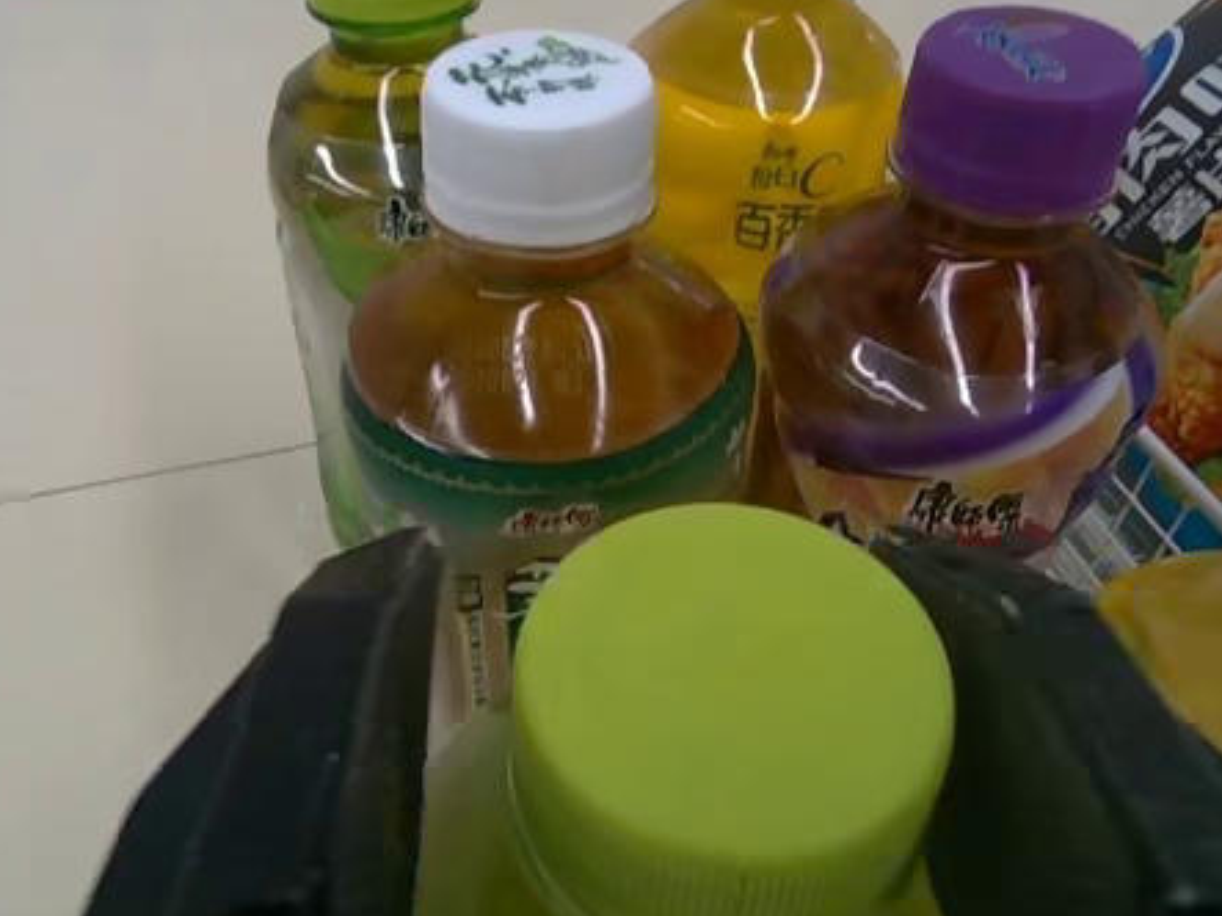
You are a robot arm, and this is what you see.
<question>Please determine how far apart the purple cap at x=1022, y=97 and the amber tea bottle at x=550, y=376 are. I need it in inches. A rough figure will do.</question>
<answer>3 inches.</answer>
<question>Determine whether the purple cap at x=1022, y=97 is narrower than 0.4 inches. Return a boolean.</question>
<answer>False</answer>
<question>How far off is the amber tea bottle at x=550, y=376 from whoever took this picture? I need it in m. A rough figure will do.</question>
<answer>0.14 meters.</answer>
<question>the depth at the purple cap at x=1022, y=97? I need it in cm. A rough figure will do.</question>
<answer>13 centimeters.</answer>
